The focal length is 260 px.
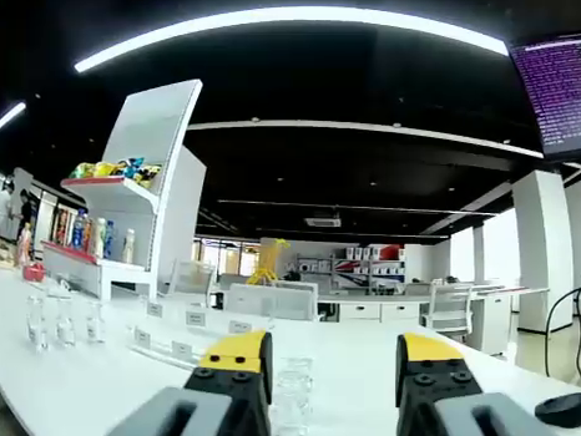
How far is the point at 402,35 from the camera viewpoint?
5.765 ft

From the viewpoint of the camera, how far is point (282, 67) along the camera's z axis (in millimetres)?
2401

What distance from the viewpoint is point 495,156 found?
2.90 m

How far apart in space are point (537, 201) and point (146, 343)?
4646 mm

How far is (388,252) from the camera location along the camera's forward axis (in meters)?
5.10

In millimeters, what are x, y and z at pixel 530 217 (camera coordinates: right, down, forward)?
(3729, 28, 2837)

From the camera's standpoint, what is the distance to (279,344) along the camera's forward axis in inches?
29.29

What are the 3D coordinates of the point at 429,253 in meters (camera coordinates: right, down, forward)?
(2.926, 0.787, 4.982)

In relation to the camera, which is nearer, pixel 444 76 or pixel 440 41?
pixel 440 41

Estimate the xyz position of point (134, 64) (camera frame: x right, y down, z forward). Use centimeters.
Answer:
(-198.8, -177.5, 233.6)

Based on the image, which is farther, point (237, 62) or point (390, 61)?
point (237, 62)

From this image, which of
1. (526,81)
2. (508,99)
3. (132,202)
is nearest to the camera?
(526,81)

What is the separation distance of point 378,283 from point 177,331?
497.2cm

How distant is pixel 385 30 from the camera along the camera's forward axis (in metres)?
1.75

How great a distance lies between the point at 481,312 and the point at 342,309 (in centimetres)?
156.5

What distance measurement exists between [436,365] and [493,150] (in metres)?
4.06

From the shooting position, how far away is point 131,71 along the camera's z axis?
2.44m

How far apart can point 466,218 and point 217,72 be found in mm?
5273

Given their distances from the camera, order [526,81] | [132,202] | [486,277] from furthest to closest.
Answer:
[486,277], [132,202], [526,81]

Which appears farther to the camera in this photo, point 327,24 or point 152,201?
point 327,24

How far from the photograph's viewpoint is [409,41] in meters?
1.79

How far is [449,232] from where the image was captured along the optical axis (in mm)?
4963

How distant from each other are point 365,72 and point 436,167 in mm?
2221
